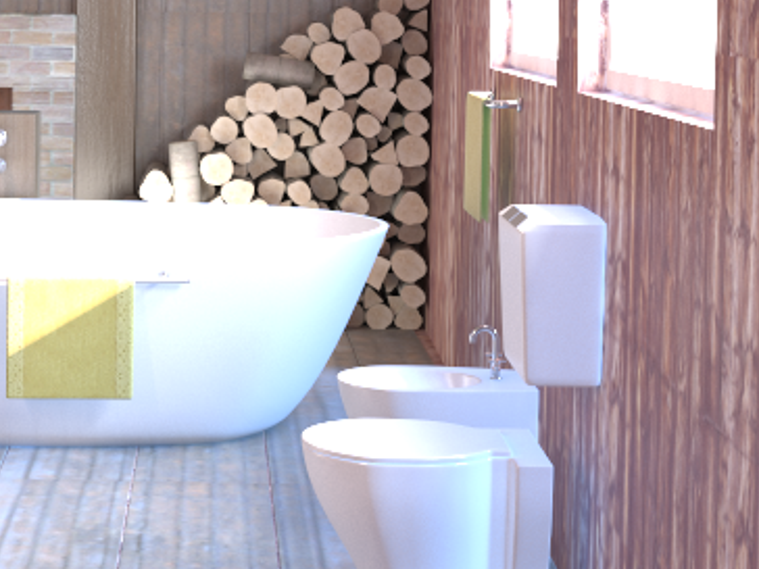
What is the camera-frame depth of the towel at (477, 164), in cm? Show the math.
Edge pixels: (477, 91), (475, 218)
True size across the view ≈ 37.6 cm
Size in pixels = √((477 - 475)² + (218 - 91)²) = 127 px
Focal length ≈ 1850 px
Distance = focal length · true size / size in pixels = 1850 · 37.6 / 127 = 547.7 cm
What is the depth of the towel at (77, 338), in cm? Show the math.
Edge pixels: (6, 338), (132, 338)
True size across the view ≈ 36.6 cm
Size in pixels = 132 - 6 = 126 px
Distance = focal length · true size / size in pixels = 1850 · 36.6 / 126 = 537.4 cm
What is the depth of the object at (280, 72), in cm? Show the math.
Edge pixels: (243, 65), (318, 76)
True size across the view ≈ 31.5 cm
Size in pixels = √((318 - 243)² + (76 - 65)²) = 76 px
Distance = focal length · true size / size in pixels = 1850 · 31.5 / 76 = 766.8 cm
